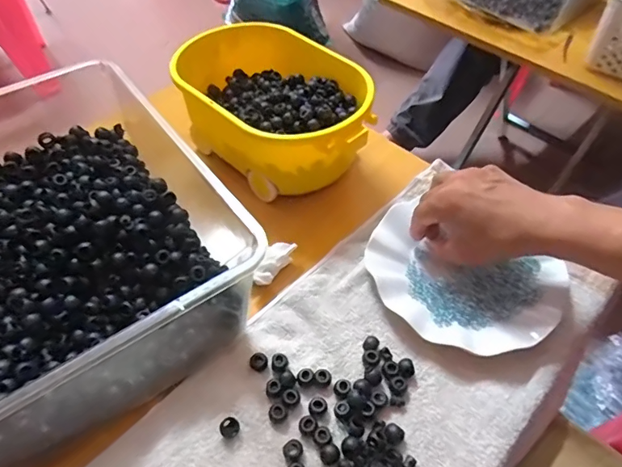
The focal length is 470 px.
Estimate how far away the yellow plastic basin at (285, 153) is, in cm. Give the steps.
Edges: (171, 80), (374, 81)
Actual span ≈ 23.5 cm
Apparent span = sqrt((374 - 171)^2 + (81 - 80)^2) = 203 px
Depth = focal length * actual span / apparent span = 470 * 23.5 / 203 = 54.4 cm
